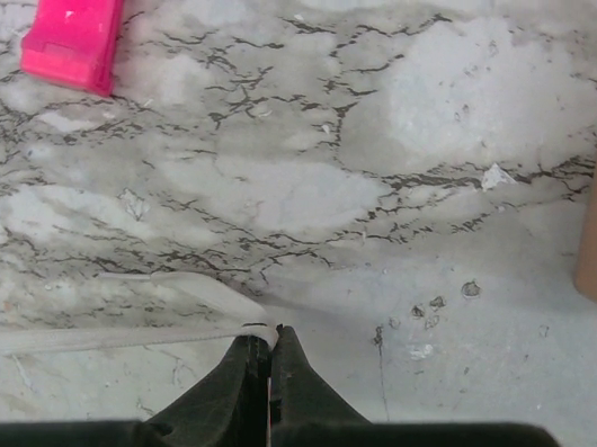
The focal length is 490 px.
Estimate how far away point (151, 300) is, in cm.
18.2
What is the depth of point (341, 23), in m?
0.15
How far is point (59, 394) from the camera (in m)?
0.20
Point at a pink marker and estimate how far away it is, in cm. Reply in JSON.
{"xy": [70, 38], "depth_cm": 15.1}
